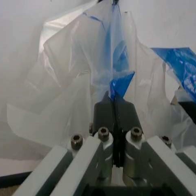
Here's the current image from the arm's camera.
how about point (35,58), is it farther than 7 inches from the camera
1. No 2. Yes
2
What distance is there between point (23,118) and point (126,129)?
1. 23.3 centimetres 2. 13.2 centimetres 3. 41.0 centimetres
3
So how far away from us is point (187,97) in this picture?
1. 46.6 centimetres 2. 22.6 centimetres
2
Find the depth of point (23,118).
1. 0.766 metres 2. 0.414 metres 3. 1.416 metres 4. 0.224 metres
2
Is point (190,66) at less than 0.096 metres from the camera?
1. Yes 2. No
2
